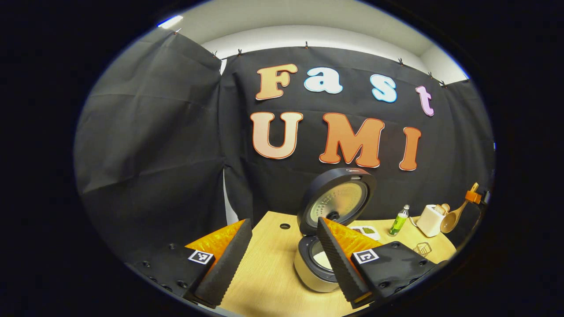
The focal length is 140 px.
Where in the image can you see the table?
(273,282)

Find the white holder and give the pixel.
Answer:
[430, 220]

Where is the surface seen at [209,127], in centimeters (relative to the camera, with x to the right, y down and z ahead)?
(-49.9, -26.1, 83.2)

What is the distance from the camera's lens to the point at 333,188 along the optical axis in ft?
1.057

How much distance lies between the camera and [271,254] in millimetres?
453

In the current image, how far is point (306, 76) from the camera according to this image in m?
0.712

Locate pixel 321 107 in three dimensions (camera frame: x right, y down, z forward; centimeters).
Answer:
(21.6, -34.4, 71.2)

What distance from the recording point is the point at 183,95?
1.879 feet

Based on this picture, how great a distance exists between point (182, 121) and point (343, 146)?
2.948 ft

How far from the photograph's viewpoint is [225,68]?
0.878 meters

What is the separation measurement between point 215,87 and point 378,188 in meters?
1.352

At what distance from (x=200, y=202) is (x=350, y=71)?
1307mm

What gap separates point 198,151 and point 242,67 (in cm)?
79.2

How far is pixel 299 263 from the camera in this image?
0.302 m

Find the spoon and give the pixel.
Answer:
[454,218]

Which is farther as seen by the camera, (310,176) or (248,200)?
(248,200)

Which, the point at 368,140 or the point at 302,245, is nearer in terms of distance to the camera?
the point at 302,245

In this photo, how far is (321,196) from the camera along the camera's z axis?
325mm

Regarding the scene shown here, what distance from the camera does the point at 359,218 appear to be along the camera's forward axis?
0.726 m

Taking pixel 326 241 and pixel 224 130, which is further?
pixel 224 130
